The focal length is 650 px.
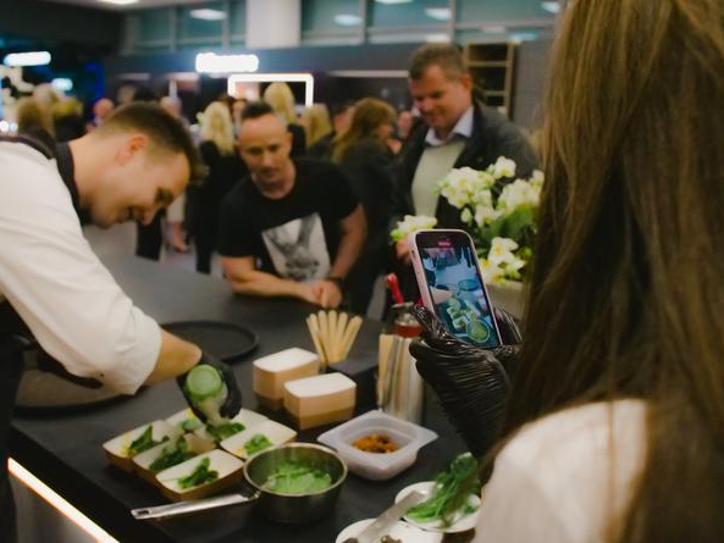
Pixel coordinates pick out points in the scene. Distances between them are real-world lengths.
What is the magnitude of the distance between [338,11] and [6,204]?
9643mm

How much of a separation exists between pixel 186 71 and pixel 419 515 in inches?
462

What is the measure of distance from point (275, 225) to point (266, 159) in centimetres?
29

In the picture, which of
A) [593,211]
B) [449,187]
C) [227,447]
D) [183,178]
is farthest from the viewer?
[183,178]

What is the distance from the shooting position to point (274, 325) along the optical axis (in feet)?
7.10

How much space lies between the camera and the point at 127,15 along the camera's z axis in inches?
519

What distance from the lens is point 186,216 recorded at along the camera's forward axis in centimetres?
651

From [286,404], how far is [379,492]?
0.36 meters

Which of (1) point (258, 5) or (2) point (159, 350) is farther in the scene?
(1) point (258, 5)

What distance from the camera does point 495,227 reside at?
152cm

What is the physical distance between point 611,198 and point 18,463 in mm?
1406

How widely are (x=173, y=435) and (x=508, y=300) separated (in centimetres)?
83

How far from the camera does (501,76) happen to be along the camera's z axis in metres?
7.49

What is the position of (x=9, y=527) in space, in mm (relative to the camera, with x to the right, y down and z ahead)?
(-748, 544, 1361)

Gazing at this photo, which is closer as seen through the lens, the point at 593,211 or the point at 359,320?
the point at 593,211

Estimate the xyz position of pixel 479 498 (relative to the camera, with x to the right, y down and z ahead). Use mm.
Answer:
(207, 401, 1142)

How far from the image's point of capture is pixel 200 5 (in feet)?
38.3

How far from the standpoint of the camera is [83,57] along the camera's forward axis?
14276 millimetres

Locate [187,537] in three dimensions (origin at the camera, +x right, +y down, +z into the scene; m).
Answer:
(-0.29, 0.44, 1.06)

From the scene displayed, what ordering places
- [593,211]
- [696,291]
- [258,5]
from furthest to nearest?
[258,5]
[593,211]
[696,291]

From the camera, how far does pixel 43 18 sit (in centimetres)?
1210

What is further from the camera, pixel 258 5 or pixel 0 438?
pixel 258 5

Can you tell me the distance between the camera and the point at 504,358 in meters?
0.98
